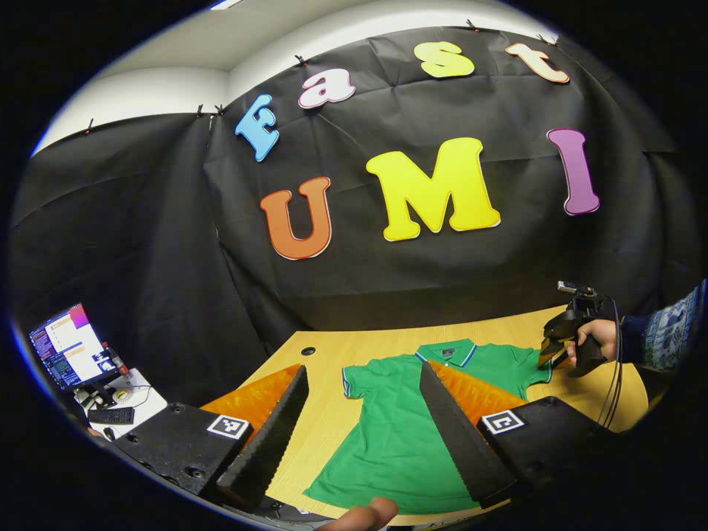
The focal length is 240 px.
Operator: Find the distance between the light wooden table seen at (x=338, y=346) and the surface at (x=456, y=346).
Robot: Somewhere around 36.5 cm.
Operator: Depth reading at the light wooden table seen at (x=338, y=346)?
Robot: Roughly 72.1 cm.
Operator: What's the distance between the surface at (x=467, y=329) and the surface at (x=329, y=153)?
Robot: Estimated: 75.9 cm.
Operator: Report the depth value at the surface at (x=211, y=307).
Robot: It's roughly 81.7 cm from the lens.
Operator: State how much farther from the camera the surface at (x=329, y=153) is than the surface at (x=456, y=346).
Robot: The surface at (x=329, y=153) is farther by 12.1 cm.
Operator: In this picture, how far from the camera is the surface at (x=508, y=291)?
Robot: I'd say 58.4 cm.
